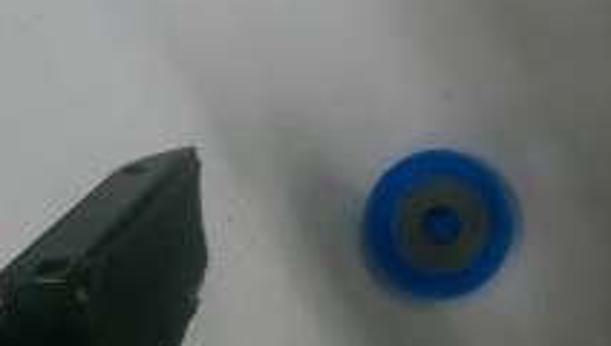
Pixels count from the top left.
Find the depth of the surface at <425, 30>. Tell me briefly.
The estimated depth of the surface at <425, 30> from the camera is 125 millimetres.
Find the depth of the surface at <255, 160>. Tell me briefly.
The estimated depth of the surface at <255, 160> from the camera is 131 millimetres.
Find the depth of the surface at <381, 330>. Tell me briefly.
The estimated depth of the surface at <381, 330> from the camera is 131 millimetres.
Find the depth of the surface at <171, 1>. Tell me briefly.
The estimated depth of the surface at <171, 1> from the camera is 130 millimetres.
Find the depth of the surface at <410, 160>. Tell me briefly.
The estimated depth of the surface at <410, 160> from the camera is 122 millimetres.
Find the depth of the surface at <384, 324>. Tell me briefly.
The estimated depth of the surface at <384, 324> from the camera is 130 millimetres.
